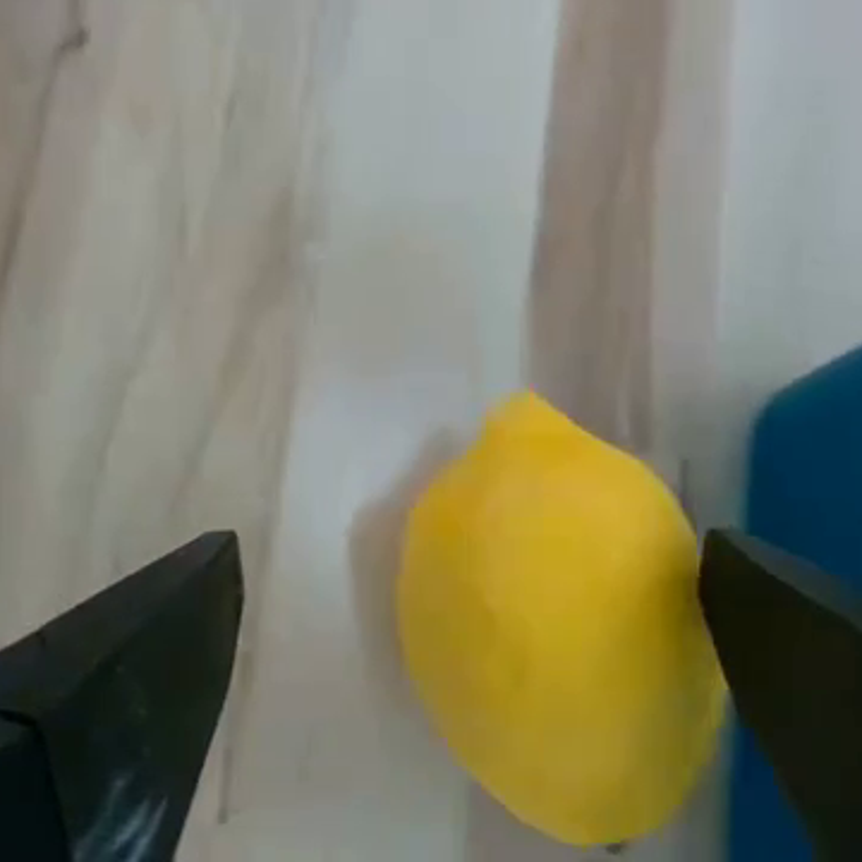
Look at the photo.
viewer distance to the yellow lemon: 10.8 cm
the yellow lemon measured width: 5.9 cm
